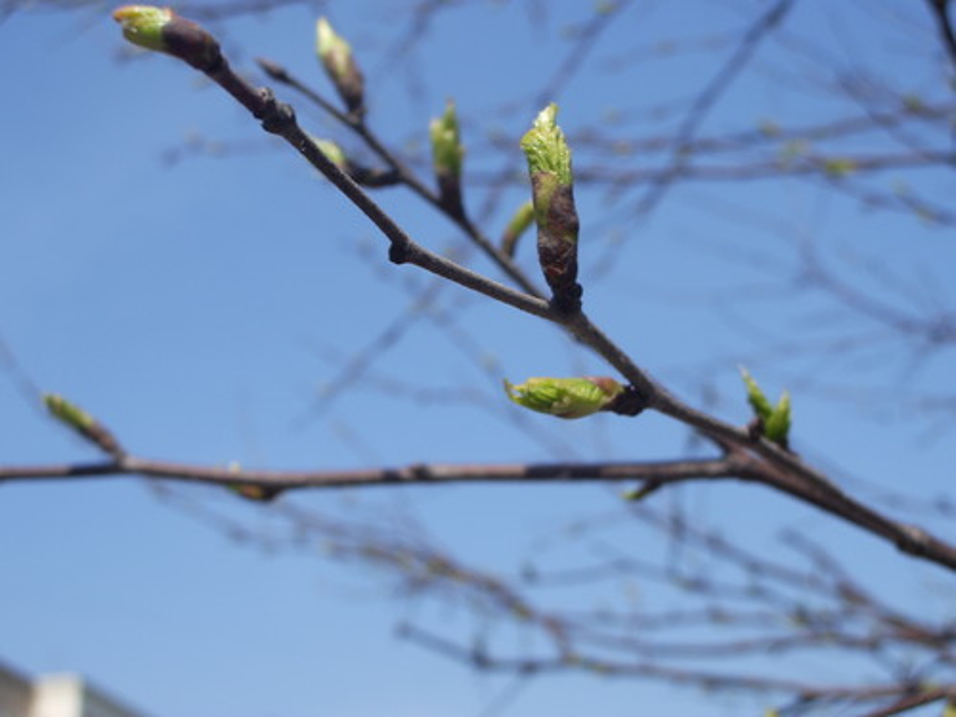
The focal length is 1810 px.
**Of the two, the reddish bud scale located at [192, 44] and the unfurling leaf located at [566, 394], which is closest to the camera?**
Going with the reddish bud scale.

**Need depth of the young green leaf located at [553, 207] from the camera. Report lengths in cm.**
About 11.9 centimeters.

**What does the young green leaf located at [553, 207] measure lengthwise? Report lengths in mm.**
I'd guess 13 millimeters.

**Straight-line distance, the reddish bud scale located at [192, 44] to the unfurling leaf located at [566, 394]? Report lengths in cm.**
It's about 3.9 centimeters.

